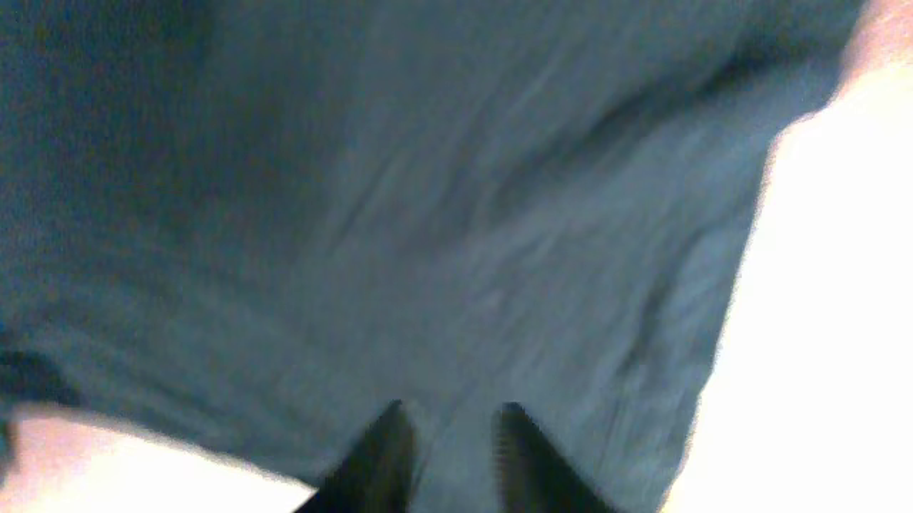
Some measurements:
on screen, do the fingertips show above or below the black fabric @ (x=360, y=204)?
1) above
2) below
2)
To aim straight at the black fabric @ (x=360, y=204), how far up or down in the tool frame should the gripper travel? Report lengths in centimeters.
0.3 centimeters up
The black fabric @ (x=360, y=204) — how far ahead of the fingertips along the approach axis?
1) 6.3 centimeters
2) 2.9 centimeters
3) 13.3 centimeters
3)
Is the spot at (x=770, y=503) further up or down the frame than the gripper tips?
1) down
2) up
1)
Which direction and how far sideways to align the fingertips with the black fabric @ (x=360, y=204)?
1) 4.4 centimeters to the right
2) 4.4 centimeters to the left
2)
